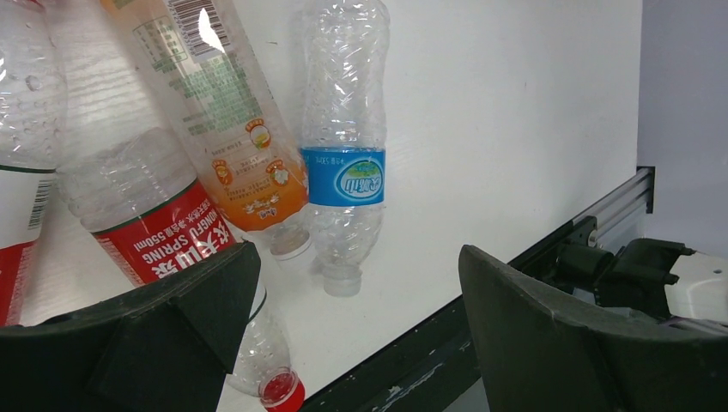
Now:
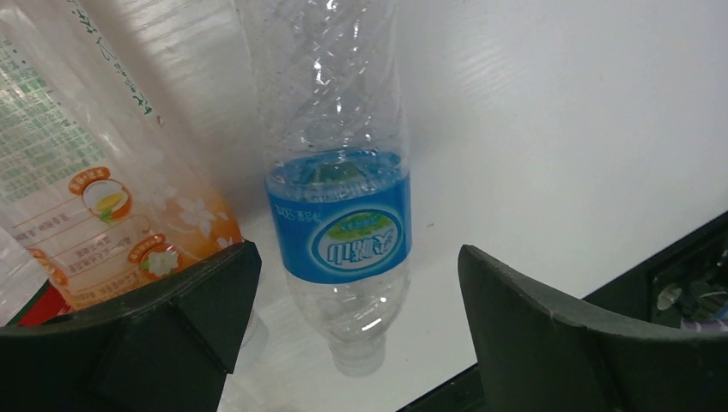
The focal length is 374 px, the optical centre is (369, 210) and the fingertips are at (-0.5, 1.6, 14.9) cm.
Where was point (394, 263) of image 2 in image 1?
[377, 199]
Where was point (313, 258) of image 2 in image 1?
[336, 189]
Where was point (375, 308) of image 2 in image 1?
[359, 234]
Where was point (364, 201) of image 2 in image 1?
[368, 155]
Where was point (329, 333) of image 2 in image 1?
[329, 249]
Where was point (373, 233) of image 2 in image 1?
[370, 176]
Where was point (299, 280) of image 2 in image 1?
[322, 207]
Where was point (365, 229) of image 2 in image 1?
[367, 172]
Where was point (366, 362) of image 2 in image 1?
[346, 283]
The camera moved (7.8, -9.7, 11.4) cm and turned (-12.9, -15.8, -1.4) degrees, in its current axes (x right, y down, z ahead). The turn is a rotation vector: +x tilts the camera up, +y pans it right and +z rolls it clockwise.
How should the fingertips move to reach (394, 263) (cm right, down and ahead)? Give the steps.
Match in image 1: (377, 199)
Lens distortion: small
With the camera's turn undone = (377, 199) rotated by (12.9, 15.8, 1.4) degrees = (487, 111)
Disparity in y = 111 - 263 = -152 px
Pixels from centre = 111 - 210 = -99 px
Depth = (focal length * move down - pixels from centre * move ahead) / disparity = (374 * (-9.7) - (-99) * 11.4) / (-152) = (-3627.8 - (-1128.6)) / (-152) = -2499.2 / (-152) = 16.4 cm
Right of the camera = (x - centre x) * depth / focal length = (394 - 369) * 16.4 / 374 = 1.1 cm
Down from the camera = (y - centre y) * depth / focal length = (263 - 210) * 16.4 / 374 = 2.3 cm
From the fingertips = (right, down, depth) - fingertips = (1.1, 2.3, 16.4) - (-0.5, 1.6, 14.9) = (1.6, 0.7, 1.5) cm
Between the fingers? maybe
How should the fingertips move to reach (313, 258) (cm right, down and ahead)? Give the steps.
Match in image 1: (336, 189)
Lens distortion: small
With the camera's turn undone = (336, 189) rotated by (12.9, 15.8, 1.4) degrees = (443, 101)
Disparity in y = 101 - 258 = -157 px
Pixels from centre = 101 - 210 = -109 px
Depth = (focal length * move down - pixels from centre * move ahead) / disparity = (374 * (-9.7) - (-109) * 11.4) / (-157) = (-3627.8 - (-1242.6)) / (-157) = -2385.2 / (-157) = 15.2 cm
Right of the camera = (x - centre x) * depth / focal length = (313 - 369) * 15.2 / 374 = -2.3 cm
Down from the camera = (y - centre y) * depth / focal length = (258 - 210) * 15.2 / 374 = 2.0 cm
From the fingertips = (right, down, depth) - fingertips = (-2.3, 2.0, 15.2) - (-0.5, 1.6, 14.9) = (-1.8, 0.4, 0.3) cm
Between the fingers? yes
